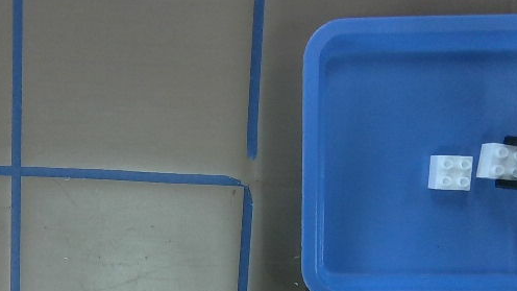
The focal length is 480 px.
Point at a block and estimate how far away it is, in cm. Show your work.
Position in the image: (450, 172)
Endpoints: (430, 171), (471, 173)
Size in the image = sqrt((471 - 430)**2 + (173 - 171)**2) = 41 px
True size ~ 3.8 cm
Depth = focal length * true size / size in the image = 480 * 3.8 / 41 = 44.5 cm
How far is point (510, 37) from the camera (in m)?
0.44
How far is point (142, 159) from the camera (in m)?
0.49
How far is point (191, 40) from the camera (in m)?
0.48
